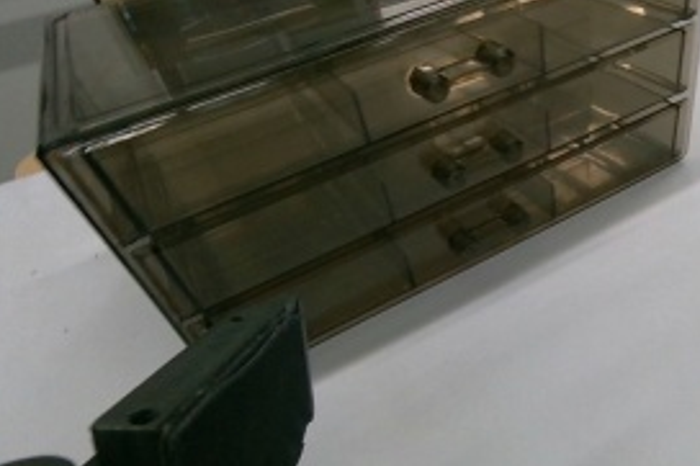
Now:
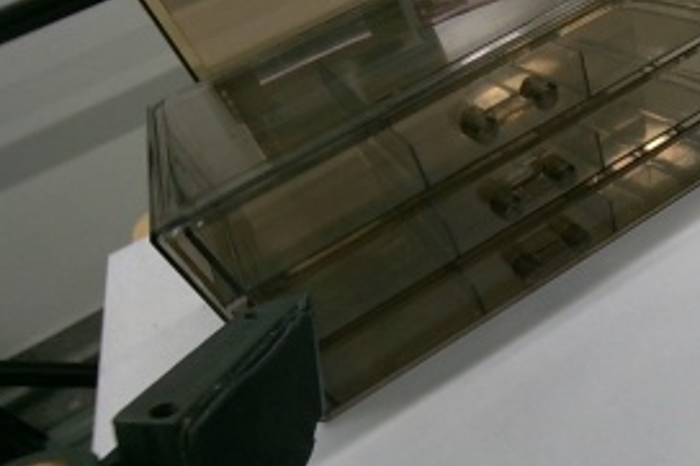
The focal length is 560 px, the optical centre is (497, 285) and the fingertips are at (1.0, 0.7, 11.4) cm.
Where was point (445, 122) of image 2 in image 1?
[393, 74]
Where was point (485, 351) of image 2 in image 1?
[411, 325]
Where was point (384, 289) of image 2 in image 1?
[308, 248]
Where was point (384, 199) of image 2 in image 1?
[317, 150]
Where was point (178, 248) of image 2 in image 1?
[73, 171]
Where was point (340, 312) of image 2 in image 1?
[254, 270]
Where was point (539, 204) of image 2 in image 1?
[479, 179]
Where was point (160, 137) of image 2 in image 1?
[59, 50]
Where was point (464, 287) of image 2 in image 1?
[395, 256]
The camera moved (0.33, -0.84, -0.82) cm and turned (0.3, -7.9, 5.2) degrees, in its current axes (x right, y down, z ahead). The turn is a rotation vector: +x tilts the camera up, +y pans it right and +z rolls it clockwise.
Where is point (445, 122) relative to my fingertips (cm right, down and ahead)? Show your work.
In image 1: (393, 74)
Lens distortion: small
With the camera's turn undone = (393, 74) rotated by (-0.3, 7.9, -5.2) degrees = (453, 88)
Disparity in y = 88 − 122 = -34 px
Pixels from centre = 88 − 285 = -197 px
Depth = (focal length × move down − pixels from centre × move ahead) ÷ disparity = (560 × (-0.84) − (-197) × (-0.82)) ÷ (-34) = (-470.4 − 161.54) ÷ (-34) = -631.94 ÷ (-34) = 18.6 cm
Right of the camera = (x − centre x) × depth ÷ focal length = (445 − 497) × 18.6 ÷ 560 = -1.7 cm
Down from the camera = (y − centre y) × depth ÷ focal length = (122 − 285) × 18.6 ÷ 560 = -5.4 cm
Offset = (right, down, depth) − fingertips = (-1.7, -5.4, 18.6) − (1.0, 0.7, 11.4) = (-2.7, -6.1, 7.2) cm
If I closed now, would that point be between the fingertips? no
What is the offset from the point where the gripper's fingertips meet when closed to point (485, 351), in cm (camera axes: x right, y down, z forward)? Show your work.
In image 1: (411, 325)
Lens distortion: small
With the camera's turn undone = (411, 325) rotated by (-0.3, 7.9, -5.2) degrees = (493, 332)
Disparity in y = 332 − 351 = -19 px
Pixels from centre = 332 − 285 = 47 px
Depth = (focal length × move down − pixels from centre × move ahead) ÷ disparity = (560 × (-0.84) − 47 × (-0.82)) ÷ (-19) = (-470.4 − (-38.54)) ÷ (-19) = -431.86 ÷ (-19) = 22.7 cm
Right of the camera = (x − centre x) × depth ÷ focal length = (485 − 497) × 22.7 ÷ 560 = -0.5 cm
Down from the camera = (y − centre y) × depth ÷ focal length = (351 − 285) × 22.7 ÷ 560 = 2.7 cm
Offset = (right, down, depth) − fingertips = (-0.5, 2.7, 22.7) − (1.0, 0.7, 11.4) = (-1.5, 2.0, 11.3) cm
If I closed now, would that point be between the fingertips? no
